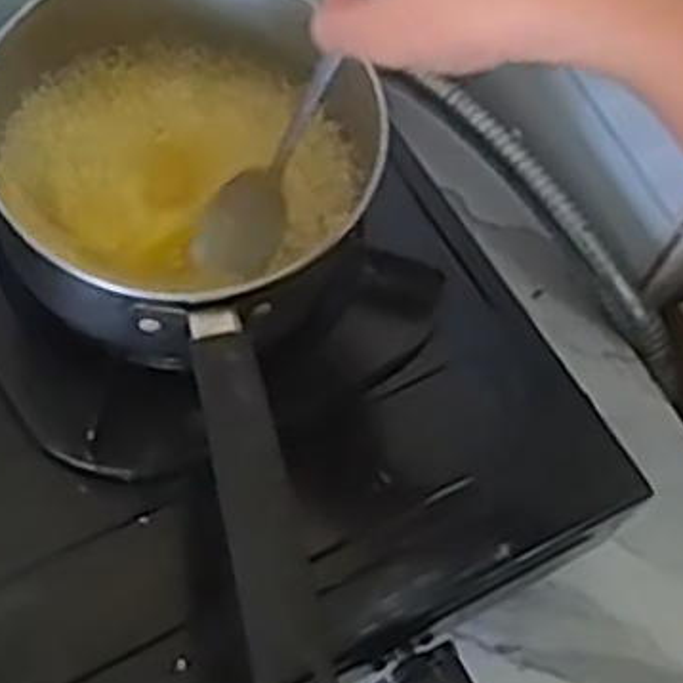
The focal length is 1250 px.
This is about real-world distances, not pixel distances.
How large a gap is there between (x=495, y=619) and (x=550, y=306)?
0.180 meters

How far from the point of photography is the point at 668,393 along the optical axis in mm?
690

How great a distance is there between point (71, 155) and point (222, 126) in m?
0.069

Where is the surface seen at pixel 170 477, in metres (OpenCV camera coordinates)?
(-0.073, 0.058, 0.525)

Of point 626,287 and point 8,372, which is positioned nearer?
point 8,372

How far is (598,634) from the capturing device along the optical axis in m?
0.616

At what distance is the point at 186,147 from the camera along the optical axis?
547 mm

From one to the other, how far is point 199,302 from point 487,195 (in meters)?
0.284

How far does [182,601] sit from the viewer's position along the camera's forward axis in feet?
1.659

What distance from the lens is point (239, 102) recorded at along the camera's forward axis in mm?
559

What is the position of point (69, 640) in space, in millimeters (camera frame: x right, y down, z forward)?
(-109, 120, 494)

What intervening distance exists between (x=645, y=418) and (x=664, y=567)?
7.8 centimetres

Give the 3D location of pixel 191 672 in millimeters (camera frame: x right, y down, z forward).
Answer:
(-60, 132, 495)

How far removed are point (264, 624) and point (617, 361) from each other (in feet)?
1.094

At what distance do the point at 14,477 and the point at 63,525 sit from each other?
0.101 feet

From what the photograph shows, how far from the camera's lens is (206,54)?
570mm

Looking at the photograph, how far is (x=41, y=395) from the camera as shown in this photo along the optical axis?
1.772ft

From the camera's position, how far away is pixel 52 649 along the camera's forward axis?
0.491 metres

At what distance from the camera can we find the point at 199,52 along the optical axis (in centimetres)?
57.0
